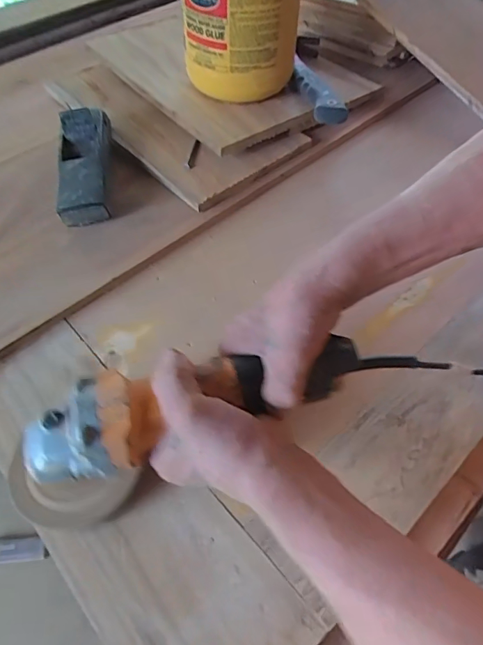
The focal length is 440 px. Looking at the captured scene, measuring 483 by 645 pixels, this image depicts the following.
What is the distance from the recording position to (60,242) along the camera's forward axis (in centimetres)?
54.9

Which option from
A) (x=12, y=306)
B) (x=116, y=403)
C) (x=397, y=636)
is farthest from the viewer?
(x=12, y=306)

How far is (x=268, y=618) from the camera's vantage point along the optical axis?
0.328 meters

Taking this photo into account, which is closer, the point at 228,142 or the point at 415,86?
the point at 228,142

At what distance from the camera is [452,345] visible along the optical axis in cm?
46.2

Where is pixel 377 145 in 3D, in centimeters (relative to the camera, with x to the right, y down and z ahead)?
(20.8, -27.0, 67.0)

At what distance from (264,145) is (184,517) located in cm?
48.6

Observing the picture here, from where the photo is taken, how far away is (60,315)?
1.599ft

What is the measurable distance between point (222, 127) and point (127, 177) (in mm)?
148

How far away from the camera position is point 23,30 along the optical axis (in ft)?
2.820

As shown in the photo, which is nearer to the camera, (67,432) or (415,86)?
(67,432)

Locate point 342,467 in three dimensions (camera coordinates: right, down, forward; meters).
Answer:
(0.090, 0.130, 0.394)

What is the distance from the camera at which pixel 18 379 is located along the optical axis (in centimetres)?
44.9

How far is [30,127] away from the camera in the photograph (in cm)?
69.8

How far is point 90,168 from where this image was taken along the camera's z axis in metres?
0.559

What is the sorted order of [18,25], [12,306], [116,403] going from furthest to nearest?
[18,25]
[12,306]
[116,403]

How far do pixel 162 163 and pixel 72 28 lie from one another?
0.535 meters

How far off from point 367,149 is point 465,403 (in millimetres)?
419

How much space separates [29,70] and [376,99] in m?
0.608

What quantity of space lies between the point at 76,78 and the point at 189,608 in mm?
813

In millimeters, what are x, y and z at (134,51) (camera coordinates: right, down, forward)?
(-183, -464, 753)

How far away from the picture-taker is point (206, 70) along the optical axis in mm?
598

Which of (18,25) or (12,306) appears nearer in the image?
(12,306)
